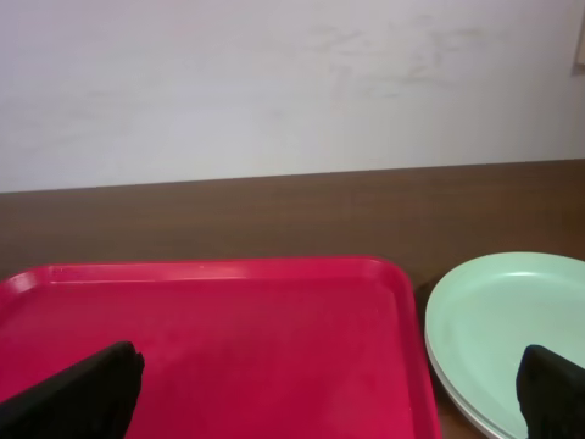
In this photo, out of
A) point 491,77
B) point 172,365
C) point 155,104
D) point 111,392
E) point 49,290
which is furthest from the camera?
point 155,104

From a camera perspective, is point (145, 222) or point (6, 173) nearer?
point (145, 222)

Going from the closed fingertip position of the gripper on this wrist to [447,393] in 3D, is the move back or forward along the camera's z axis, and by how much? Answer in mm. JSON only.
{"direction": "forward", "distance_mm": 149}

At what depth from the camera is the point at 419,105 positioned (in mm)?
549

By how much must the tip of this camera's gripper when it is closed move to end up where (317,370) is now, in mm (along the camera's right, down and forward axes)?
(11, 77, 198)

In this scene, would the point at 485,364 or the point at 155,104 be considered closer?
the point at 485,364

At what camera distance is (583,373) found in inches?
2.78

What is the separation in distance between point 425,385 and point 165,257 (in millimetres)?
317

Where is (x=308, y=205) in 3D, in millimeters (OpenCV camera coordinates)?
(23, -19, 526)

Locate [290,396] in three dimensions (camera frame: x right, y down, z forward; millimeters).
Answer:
(-1, 123, 276)

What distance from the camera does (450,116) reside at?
55.2cm

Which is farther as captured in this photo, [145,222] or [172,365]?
[145,222]

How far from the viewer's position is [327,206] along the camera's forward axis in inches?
20.36

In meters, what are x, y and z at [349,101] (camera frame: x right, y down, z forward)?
(0.082, -0.167, 0.557)

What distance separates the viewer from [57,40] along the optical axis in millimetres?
561

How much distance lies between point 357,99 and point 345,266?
0.281 metres

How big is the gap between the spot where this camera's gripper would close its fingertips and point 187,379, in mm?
240

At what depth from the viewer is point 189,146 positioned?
24.39 inches

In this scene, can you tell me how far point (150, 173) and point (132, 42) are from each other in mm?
195

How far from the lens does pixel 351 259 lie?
14.86 inches

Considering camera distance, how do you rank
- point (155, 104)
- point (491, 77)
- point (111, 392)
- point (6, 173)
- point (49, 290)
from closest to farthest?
point (111, 392) < point (49, 290) < point (491, 77) < point (155, 104) < point (6, 173)

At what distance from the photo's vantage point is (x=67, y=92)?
596 mm

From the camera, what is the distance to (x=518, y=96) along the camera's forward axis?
52.6 cm

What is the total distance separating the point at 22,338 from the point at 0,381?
0.046 metres

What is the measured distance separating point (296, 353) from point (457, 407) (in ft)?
0.399

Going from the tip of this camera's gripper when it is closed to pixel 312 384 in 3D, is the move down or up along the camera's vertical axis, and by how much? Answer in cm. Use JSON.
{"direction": "down", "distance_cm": 8.3}

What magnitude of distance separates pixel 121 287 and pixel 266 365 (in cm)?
19.5
